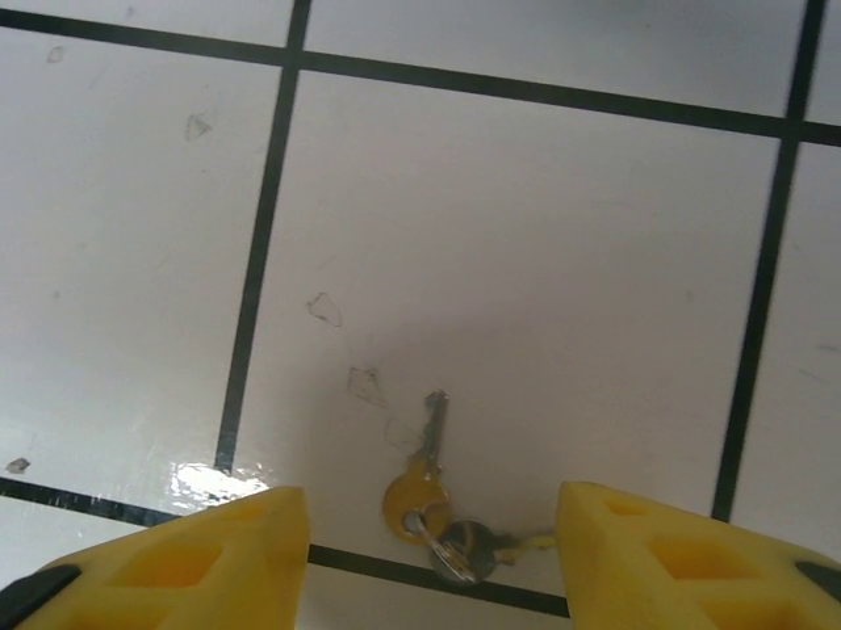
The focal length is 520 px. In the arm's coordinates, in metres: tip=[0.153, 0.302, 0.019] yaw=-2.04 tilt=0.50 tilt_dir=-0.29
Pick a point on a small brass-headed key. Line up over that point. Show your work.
Small brass-headed key: pixel (423, 482)
Going straight down, the gripper lands at: (436, 492)
Gap right in the image ≈ -0.002 m
Gap up in the image ≈ 0.002 m
Image right, in the arm's axes = (cos(yaw), sin(yaw)) = (cos(-2.04), sin(-2.04)) = (-0.452, -0.892)
Image up, in the arm's axes = (-sin(yaw), cos(yaw)) = (0.892, -0.452)
Move = gap right × image right + gap up × image up = -0.002 × (-0.452, -0.892) + 0.002 × (0.892, -0.452) = (0.003, 0.001) m
Target = tip + move = (0.153, 0.302) + (0.003, 0.001) = (0.156, 0.303) m
Distance to move = √(0.003² + 0.001²) = 0.003 m
Lined up before moving (within 0.02 m)? 0.003 < 0.02, so yes
